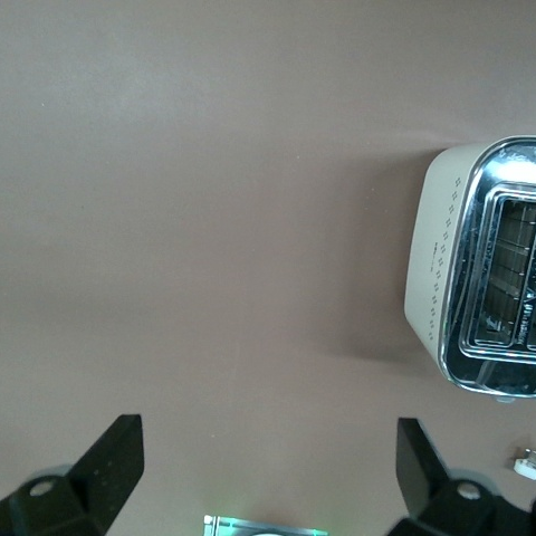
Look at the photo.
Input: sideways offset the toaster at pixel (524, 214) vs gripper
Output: right: 8.9 in
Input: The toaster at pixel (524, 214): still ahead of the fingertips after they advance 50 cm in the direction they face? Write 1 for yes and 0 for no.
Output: 0
